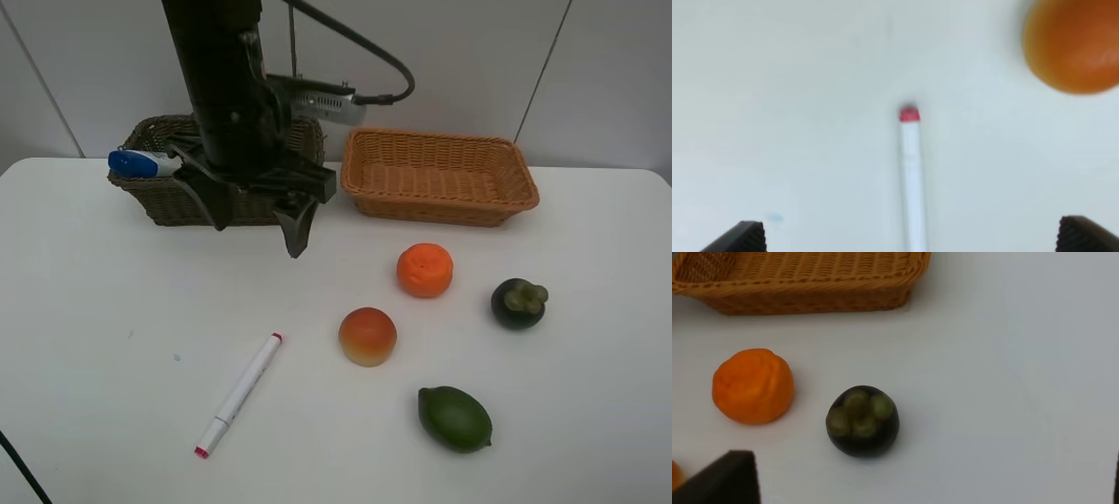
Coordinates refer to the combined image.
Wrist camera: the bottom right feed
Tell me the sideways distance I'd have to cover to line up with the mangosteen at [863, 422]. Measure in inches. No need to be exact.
Left: 2 in.
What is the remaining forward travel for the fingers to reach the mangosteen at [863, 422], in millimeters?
236 mm.
